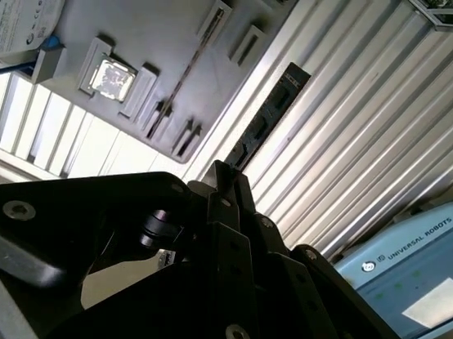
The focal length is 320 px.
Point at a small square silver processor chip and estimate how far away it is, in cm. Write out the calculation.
Position in the image: (111, 79)
Endpoints: (96, 71), (128, 88)
Span in pixels = √((128 − 96)² + (88 − 71)²) = 36 px
True span ≈ 3.3 cm
Distance from the camera = focal length × true span ÷ span in pixels = 320 × 3.3 ÷ 36 = 29.3 cm
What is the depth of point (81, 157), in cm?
36.8
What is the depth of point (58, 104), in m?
0.338
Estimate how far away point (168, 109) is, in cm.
32.8
